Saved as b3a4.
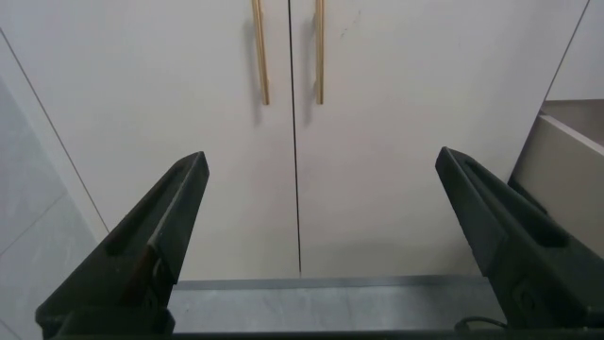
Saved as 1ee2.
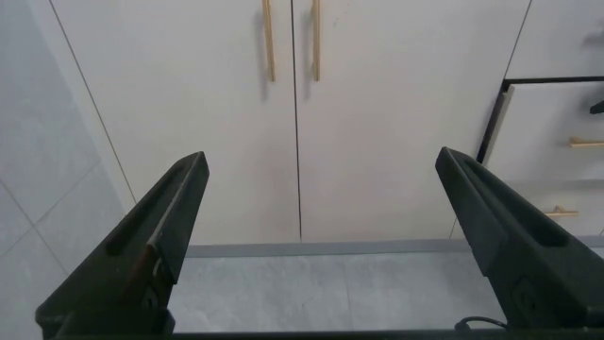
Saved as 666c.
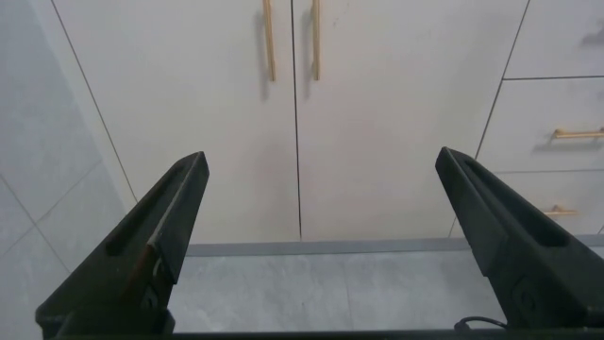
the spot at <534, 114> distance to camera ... 23.7 inches
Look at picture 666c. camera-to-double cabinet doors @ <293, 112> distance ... 23.3 inches
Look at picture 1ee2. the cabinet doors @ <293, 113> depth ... 23.2 inches
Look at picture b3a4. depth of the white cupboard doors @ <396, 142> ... 19.6 inches
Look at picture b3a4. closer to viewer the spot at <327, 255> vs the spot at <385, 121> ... the spot at <385, 121>
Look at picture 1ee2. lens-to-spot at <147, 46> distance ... 20.1 inches
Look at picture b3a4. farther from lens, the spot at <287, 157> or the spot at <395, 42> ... the spot at <287, 157>
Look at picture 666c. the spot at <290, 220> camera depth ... 30.0 inches
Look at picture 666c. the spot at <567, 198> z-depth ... 29.5 inches
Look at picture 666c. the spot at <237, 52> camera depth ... 20.6 inches
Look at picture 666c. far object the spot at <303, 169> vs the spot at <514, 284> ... the spot at <303, 169>
